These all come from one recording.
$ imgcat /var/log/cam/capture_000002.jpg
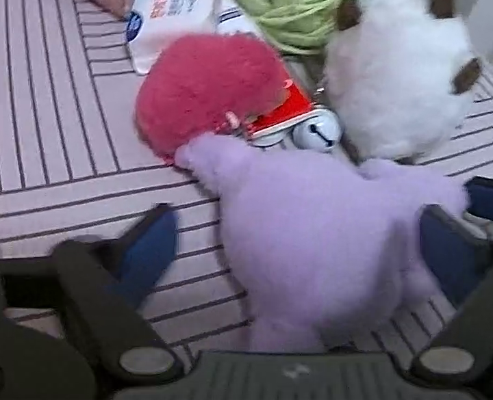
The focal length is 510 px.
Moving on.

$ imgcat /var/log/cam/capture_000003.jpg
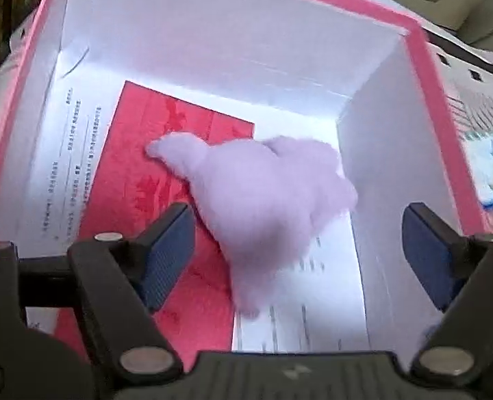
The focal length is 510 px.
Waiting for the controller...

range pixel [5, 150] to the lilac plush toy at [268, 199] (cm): 14.6
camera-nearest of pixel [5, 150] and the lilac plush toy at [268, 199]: pixel [5, 150]
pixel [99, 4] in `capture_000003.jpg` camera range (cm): 26.4
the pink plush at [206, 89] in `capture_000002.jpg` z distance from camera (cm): 19.7
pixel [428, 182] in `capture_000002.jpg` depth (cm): 19.3
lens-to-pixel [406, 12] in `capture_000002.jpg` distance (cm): 20.1
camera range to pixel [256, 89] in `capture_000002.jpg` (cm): 20.8
